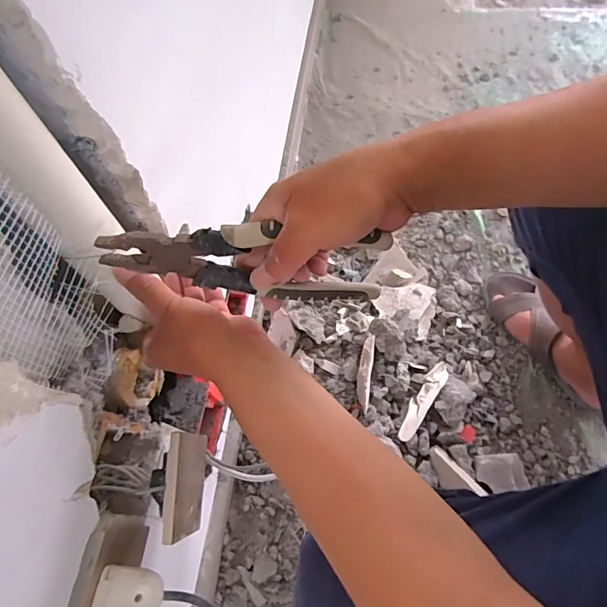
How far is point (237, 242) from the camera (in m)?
0.29
